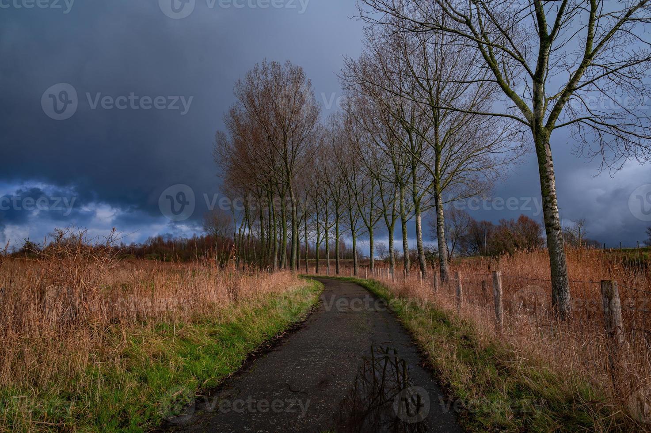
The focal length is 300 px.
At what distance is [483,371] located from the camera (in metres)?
4.16

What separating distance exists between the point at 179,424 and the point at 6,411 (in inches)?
61.1

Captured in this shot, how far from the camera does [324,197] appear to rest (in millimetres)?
29969

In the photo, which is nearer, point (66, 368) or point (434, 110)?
point (66, 368)

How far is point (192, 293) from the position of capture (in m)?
7.05

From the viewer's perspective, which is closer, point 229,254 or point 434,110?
point 229,254

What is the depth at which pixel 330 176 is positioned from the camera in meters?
27.8

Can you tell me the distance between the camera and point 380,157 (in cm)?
1847

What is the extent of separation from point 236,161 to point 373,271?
12.8 meters

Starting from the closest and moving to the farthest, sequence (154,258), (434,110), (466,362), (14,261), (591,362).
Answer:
1. (591,362)
2. (466,362)
3. (14,261)
4. (154,258)
5. (434,110)

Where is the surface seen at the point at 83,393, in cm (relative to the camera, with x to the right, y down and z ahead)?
(-271, 197, 339)

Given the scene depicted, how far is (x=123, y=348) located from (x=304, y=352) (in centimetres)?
281

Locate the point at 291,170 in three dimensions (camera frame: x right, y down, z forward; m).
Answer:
(-2.15, -2.88, 18.91)

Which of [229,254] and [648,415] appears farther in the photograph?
[229,254]

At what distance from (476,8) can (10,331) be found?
1047 cm

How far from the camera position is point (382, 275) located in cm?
2016

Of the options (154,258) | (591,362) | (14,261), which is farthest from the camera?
(154,258)

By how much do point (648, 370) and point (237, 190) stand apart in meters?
27.4

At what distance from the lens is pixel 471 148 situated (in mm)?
13320

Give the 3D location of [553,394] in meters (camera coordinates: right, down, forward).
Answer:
(2.41, 1.88, 3.21)

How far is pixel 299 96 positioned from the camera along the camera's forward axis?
17.6 meters

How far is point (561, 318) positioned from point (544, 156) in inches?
129

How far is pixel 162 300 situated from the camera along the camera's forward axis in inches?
240
